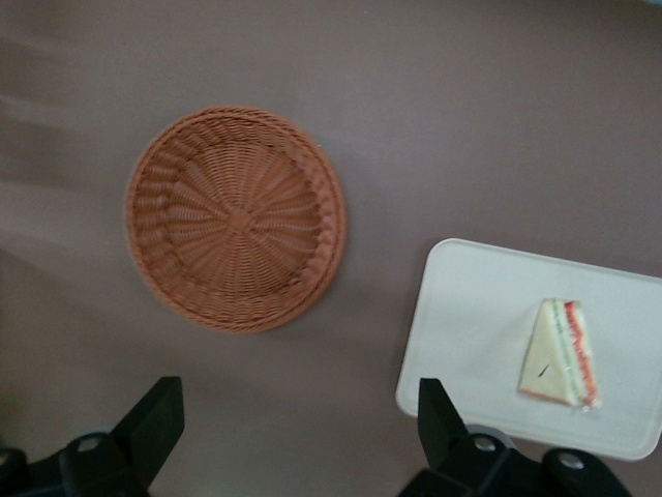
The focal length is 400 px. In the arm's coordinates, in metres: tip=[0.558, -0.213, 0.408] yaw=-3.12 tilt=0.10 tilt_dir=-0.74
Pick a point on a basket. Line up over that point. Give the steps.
Basket: pixel (237, 220)
Going straight down, the gripper lands at: (344, 262)
Error right in the image ~ -0.147 m
Error up in the image ~ 0.061 m
Image right, in the arm's axes = (cos(yaw), sin(yaw)) = (cos(-3.12), sin(-3.12)) = (-1.000, -0.022)
Image up, in the arm's axes = (-sin(yaw), cos(yaw)) = (0.022, -1.000)
Move = error right * image right + error up * image up = -0.147 * (-1.000, -0.022) + 0.061 * (0.022, -1.000) = (0.148, -0.058) m
Goal = tip + move = (0.558, -0.213) + (0.148, -0.058) = (0.706, -0.271) m
Distance to move = sqrt(0.148**2 + (-0.058)**2) = 0.159 m
Lined up before the move (within 0.02 m)? 0.159 >= 0.02, so no
